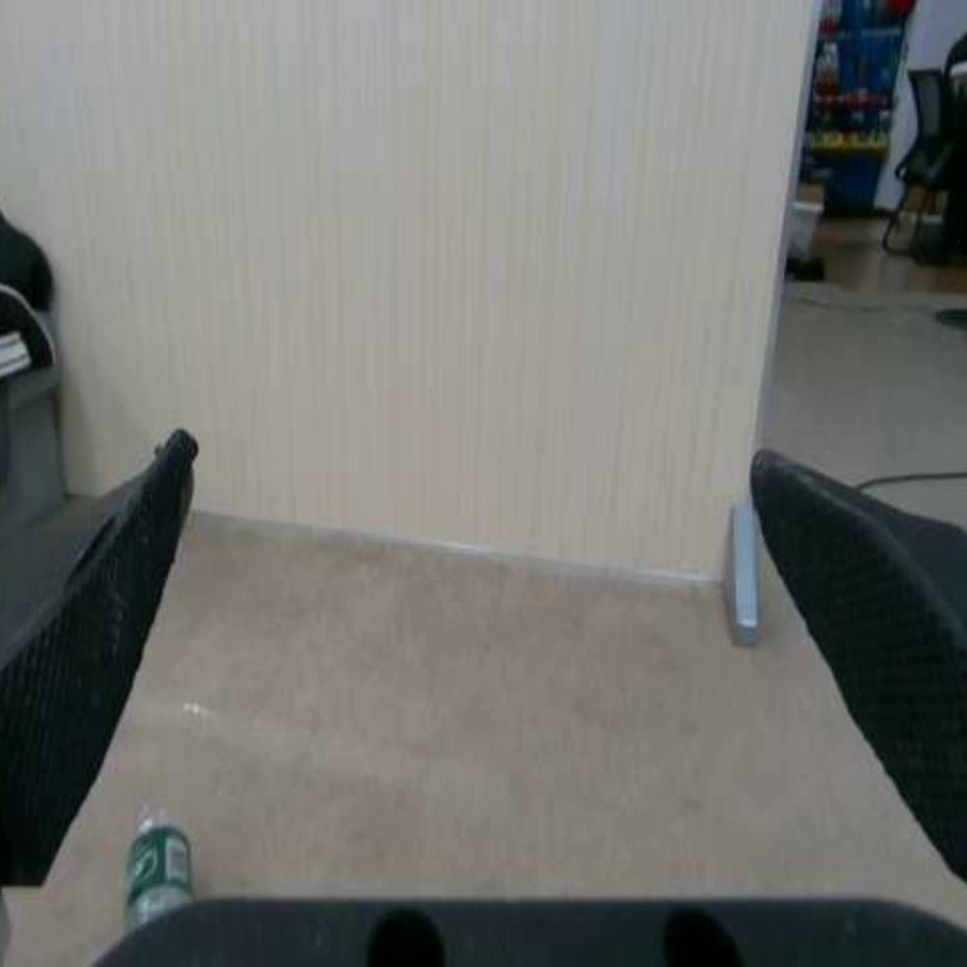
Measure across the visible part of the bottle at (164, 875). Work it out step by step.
Physical size ~ 5.6 cm
Edge pixels: (125, 875), (192, 875)
Size in pixels = 192 - 125 = 67 px
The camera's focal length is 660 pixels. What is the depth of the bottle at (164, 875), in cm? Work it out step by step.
Distance = focal length * physical size / size in pixels = 660 * 5.6 / 67 = 55.2 cm
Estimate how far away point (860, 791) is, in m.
0.72
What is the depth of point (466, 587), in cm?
104.6
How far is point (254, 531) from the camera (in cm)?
117.7
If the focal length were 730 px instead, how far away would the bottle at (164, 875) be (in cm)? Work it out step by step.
Distance = focal length * physical size / size in pixels = 730 * 5.6 / 67 = 61.0 cm
